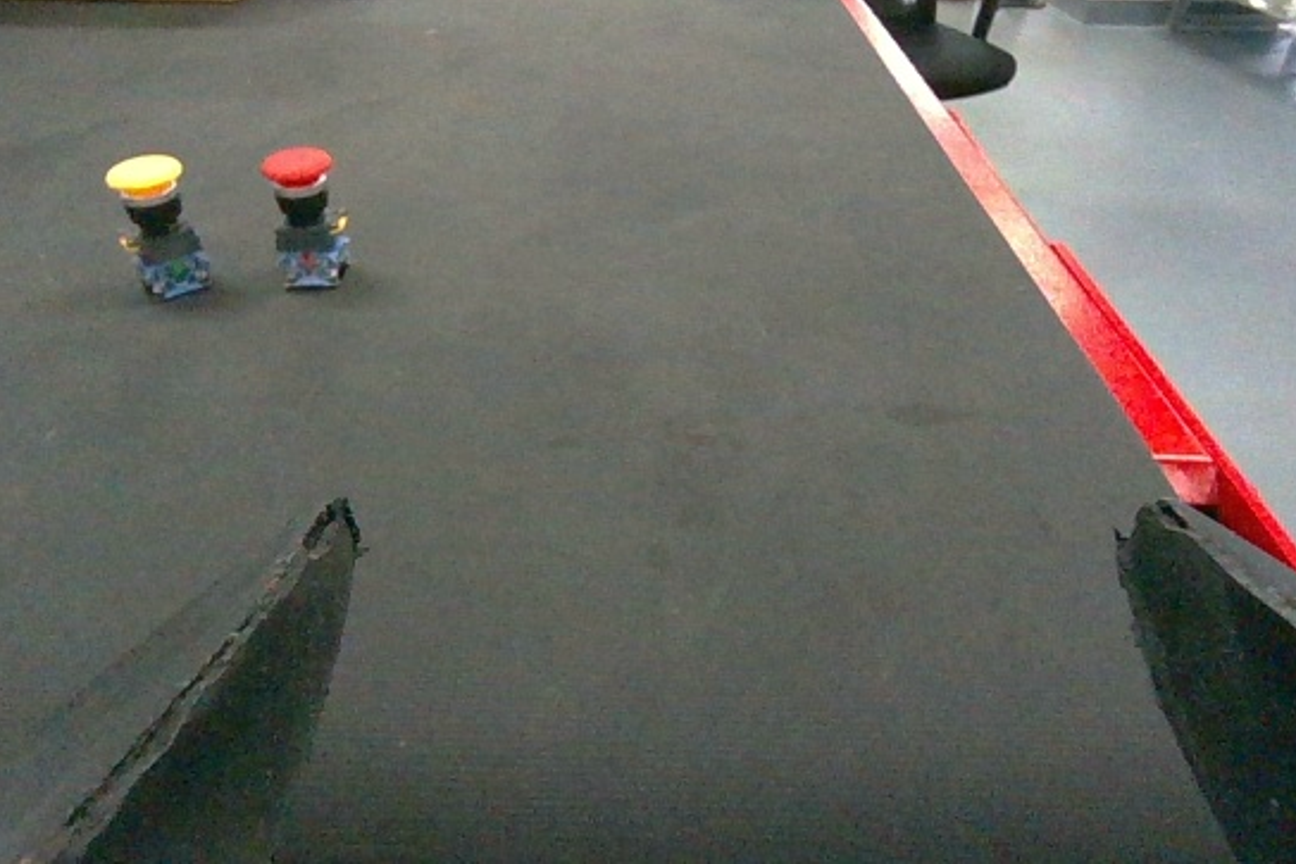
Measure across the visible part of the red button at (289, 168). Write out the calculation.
Real size: about 3.7 cm
Edges: (263, 172), (332, 162)
Size in the image = sqrt((332 - 263)^2 + (172 - 162)^2) = 70 px
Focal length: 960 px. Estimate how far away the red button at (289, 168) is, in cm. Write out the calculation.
Depth = focal length * real size / size in the image = 960 * 3.7 / 70 = 50.7 cm
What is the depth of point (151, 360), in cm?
50.5
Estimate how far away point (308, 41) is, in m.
1.026
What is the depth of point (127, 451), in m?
0.444
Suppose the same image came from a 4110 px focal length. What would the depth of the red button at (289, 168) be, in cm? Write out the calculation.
Depth = focal length * real size / size in the image = 4110 * 3.7 / 70 = 217.2 cm
